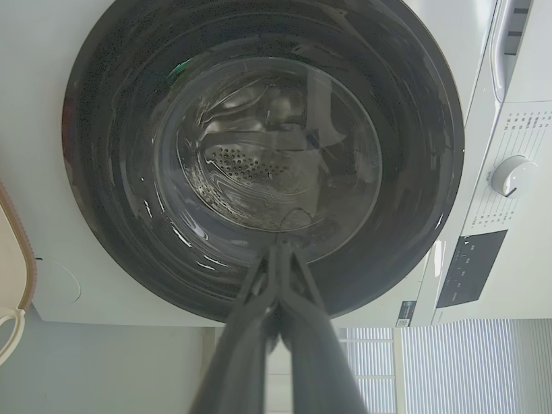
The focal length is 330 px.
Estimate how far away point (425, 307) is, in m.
0.593
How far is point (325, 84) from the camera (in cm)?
41.0
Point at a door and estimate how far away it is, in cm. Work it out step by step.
Pixel: (120, 131)
Edges: (64, 158), (462, 158)
Size in pixels = 462 − 64 = 398 px
Real size ≈ 49.1 cm
Depth = focal length × real size / size in pixels = 330 × 49.1 / 398 = 40.7 cm
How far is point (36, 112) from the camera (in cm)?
41.2
